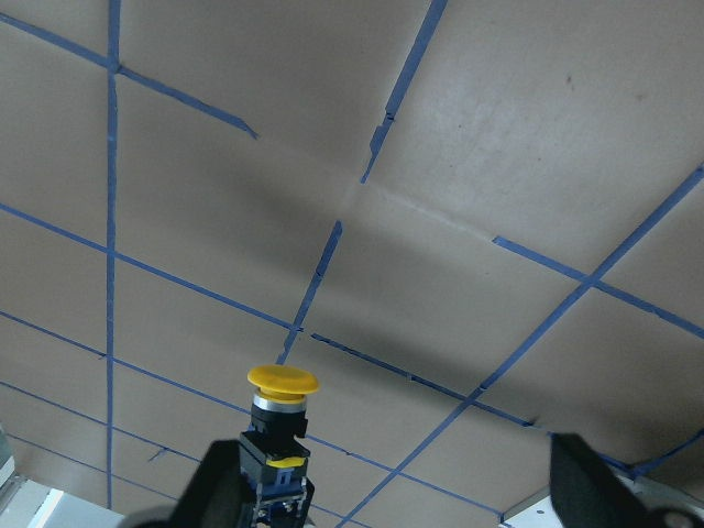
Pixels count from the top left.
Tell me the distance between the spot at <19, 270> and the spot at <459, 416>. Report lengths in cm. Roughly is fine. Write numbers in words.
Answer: Sixty-two centimetres.
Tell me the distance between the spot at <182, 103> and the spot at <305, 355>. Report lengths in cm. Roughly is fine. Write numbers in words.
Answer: Thirty-five centimetres.
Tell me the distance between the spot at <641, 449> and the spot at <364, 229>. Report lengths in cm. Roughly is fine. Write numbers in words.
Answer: Forty-six centimetres.
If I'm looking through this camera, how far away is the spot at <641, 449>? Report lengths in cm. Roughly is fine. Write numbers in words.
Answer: Sixty-four centimetres.
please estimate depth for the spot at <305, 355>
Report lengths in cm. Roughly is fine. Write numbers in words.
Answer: Sixty-seven centimetres.
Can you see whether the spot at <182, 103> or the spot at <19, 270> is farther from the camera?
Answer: The spot at <19, 270>.
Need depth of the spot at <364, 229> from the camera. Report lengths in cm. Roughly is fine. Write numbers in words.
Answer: Fifty-one centimetres.
